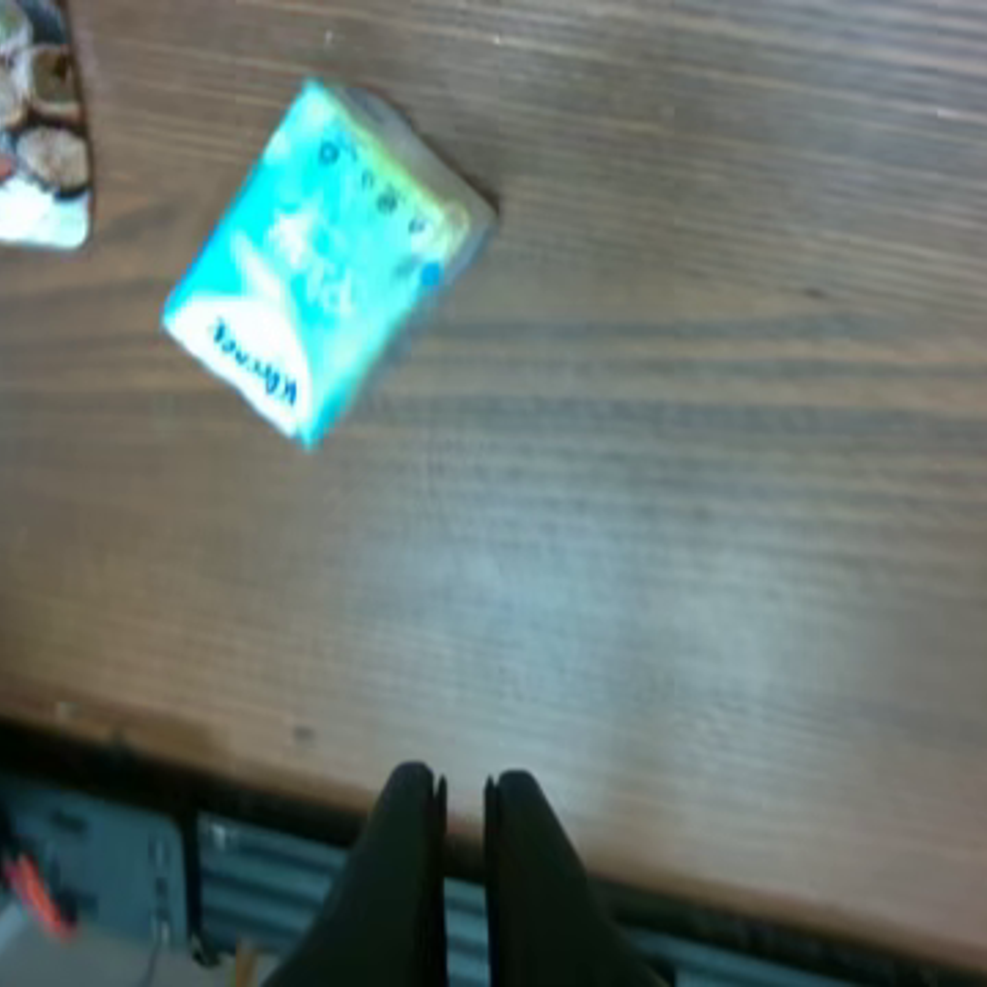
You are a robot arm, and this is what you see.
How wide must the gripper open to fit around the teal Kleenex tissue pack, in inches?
2.0
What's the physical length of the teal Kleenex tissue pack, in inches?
3.0
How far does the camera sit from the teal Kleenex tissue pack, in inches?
8.1
